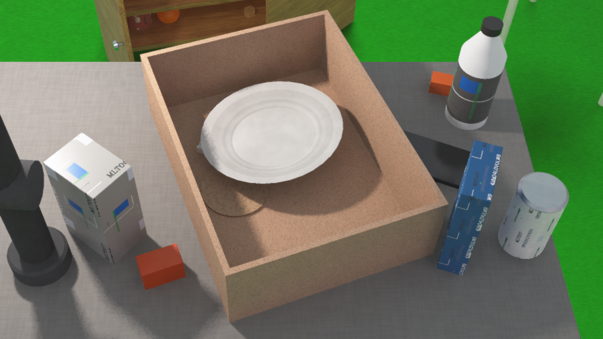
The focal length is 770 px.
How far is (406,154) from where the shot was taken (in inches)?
41.42

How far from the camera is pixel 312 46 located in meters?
1.25

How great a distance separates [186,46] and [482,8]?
191.4cm

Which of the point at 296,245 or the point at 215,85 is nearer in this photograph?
the point at 296,245

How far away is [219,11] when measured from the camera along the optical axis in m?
2.74

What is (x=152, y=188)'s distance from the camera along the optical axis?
113.7 cm

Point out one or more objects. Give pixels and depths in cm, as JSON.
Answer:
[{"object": "bottle", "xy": [477, 77], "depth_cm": 113.7}, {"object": "can", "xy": [532, 214], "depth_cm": 99.9}, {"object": "box", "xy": [470, 206], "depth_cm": 94.4}, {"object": "coaster", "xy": [232, 195], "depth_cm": 112.5}]

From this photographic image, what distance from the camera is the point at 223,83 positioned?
1239 mm

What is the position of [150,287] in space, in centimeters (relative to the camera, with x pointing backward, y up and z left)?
(-103.2, -15.8, 20.2)

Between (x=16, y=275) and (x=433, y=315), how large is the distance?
21.80 inches

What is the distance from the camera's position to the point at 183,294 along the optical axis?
3.380ft

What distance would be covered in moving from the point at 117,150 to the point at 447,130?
516 mm

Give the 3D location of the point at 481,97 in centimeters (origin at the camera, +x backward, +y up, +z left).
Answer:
(-117.0, 10.9, -27.3)

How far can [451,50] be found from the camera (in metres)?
2.68

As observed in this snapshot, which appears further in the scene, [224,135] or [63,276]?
[224,135]

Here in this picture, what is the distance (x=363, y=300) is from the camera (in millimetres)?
1034

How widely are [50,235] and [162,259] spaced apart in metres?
0.15

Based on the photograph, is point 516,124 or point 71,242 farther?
point 516,124
